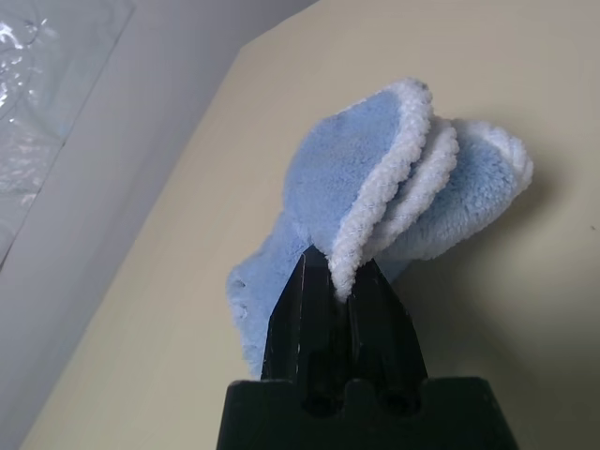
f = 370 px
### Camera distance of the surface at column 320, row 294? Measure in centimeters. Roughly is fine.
9

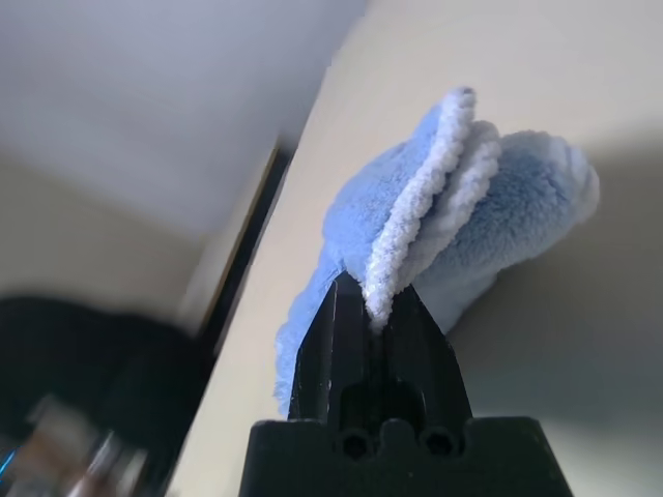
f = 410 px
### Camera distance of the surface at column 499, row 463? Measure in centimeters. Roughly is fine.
6

